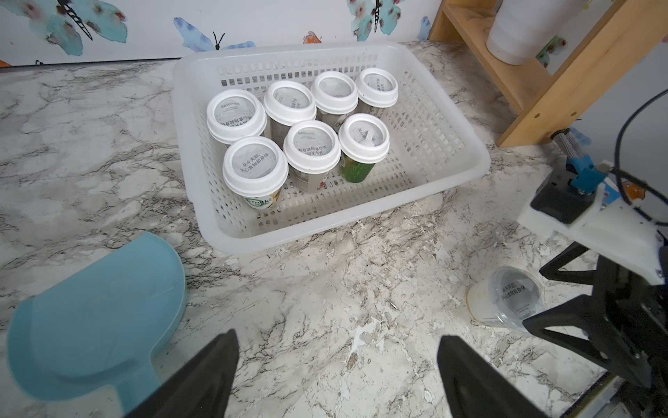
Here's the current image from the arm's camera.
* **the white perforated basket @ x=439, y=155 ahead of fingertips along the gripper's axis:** 27 cm.
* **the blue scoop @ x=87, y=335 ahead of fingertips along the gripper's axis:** 10 cm.
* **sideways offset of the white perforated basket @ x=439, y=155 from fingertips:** Right: 15 cm.
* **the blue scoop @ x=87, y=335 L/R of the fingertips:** Left.
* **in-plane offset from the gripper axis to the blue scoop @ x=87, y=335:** Left: 25 cm and down: 12 cm.
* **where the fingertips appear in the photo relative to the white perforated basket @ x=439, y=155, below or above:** Below.
